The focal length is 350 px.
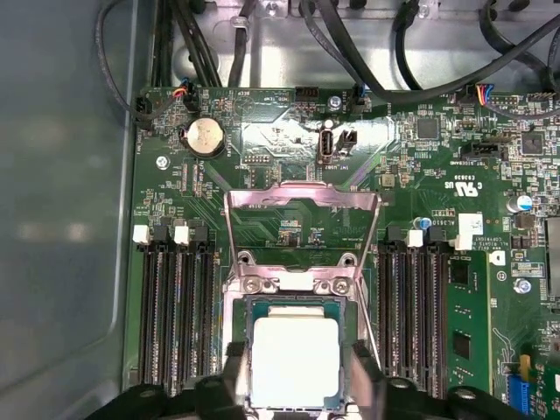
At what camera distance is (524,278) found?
18.4 cm

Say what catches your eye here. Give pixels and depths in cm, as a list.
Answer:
- cpu [295,360]: 17.4 cm

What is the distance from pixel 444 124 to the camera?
19.3cm

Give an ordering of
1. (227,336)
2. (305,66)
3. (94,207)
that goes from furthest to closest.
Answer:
(305,66), (227,336), (94,207)

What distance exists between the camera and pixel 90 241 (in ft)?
0.51

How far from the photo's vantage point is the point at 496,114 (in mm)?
193

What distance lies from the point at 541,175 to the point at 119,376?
25.2 centimetres

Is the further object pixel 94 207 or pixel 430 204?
pixel 430 204

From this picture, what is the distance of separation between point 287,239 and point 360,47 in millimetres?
127

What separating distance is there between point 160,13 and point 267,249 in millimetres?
162

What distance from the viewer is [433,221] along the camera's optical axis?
0.615 ft

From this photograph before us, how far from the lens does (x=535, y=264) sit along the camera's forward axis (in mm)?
185

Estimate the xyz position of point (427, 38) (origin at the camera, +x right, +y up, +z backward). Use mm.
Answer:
(91, 107, -211)

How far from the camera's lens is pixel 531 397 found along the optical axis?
16.7 cm

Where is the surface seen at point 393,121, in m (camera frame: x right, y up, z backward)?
(0.064, 0.052, -0.193)

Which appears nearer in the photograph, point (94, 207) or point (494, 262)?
point (94, 207)

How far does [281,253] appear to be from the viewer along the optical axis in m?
0.19

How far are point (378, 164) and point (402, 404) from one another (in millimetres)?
126
